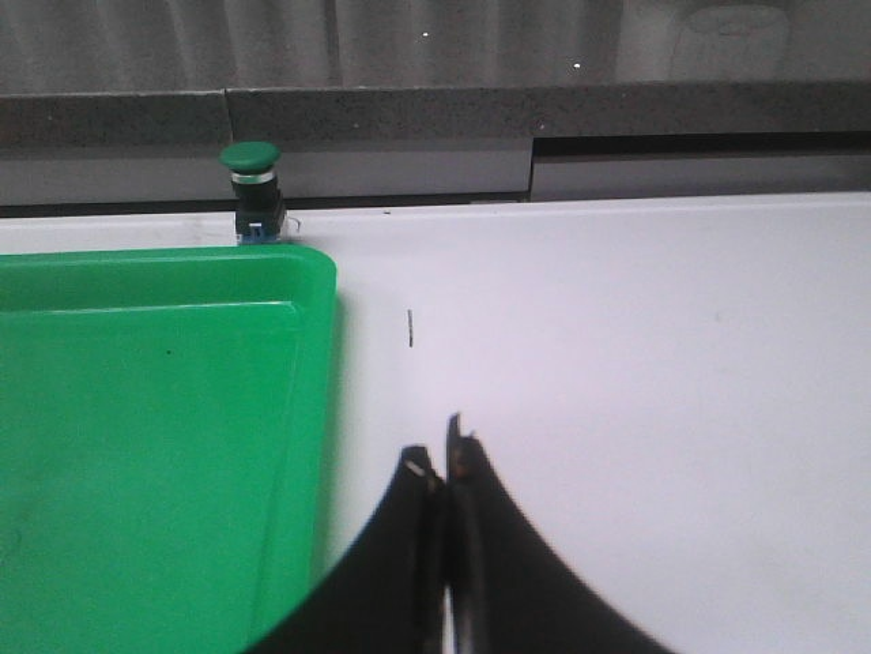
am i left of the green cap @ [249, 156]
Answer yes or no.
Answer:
no
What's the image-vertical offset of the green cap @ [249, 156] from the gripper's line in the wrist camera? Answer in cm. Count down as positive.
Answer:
-1.3
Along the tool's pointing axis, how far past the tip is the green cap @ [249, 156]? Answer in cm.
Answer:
33.8
